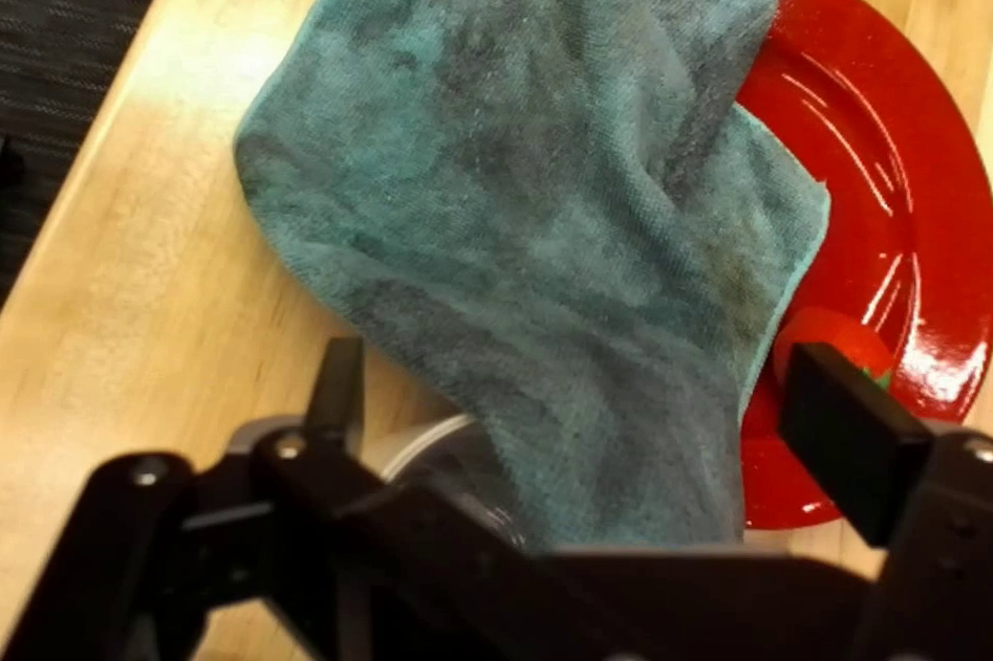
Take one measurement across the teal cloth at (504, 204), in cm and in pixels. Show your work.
True span ≈ 25.2 cm
Edge pixels: (238, 131), (796, 285)
Span in pixels = √((796 − 238)² + (285 − 131)²) = 579 px
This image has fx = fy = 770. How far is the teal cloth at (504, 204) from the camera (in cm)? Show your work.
Distance = focal length × true span ÷ span in pixels = 770 × 25.2 ÷ 579 = 33.5 cm
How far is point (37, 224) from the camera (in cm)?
122.5
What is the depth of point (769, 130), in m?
0.355
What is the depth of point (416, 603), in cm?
8.3
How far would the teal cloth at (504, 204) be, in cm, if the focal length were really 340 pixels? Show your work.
Distance = focal length × true span ÷ span in pixels = 340 × 25.2 ÷ 579 = 14.8 cm
